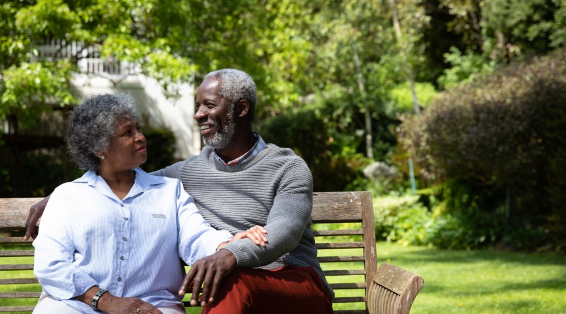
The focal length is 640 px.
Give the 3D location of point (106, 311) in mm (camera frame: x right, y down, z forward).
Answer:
(-780, 686, 2832)

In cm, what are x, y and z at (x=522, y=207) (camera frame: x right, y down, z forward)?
(390, 82, 1041)

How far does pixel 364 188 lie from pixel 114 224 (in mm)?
12143

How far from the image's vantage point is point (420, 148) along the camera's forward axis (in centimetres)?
1146

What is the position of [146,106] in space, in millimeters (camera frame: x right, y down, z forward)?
(-3539, -1316, 16641)

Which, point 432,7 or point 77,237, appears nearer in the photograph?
point 77,237

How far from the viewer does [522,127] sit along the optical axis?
970 centimetres

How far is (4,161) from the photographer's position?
539 inches

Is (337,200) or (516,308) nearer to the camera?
(337,200)

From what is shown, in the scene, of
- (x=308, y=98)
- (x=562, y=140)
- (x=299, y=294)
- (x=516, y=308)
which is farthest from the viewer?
(x=308, y=98)

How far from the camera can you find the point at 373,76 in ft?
57.7

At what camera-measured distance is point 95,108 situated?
122 inches

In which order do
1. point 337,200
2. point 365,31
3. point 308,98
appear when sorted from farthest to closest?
1. point 308,98
2. point 365,31
3. point 337,200

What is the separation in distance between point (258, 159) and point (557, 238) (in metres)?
7.59

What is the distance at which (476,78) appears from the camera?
1164 cm

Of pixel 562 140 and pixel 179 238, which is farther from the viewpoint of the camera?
pixel 562 140

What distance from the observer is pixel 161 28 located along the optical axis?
11.0 metres

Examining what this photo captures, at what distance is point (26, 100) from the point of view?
11750mm

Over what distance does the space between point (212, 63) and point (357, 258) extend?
778cm

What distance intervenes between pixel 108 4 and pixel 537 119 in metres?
6.91

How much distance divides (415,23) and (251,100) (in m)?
13.5

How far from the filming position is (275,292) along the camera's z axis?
8.92 ft

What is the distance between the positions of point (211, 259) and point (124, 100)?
1.04m
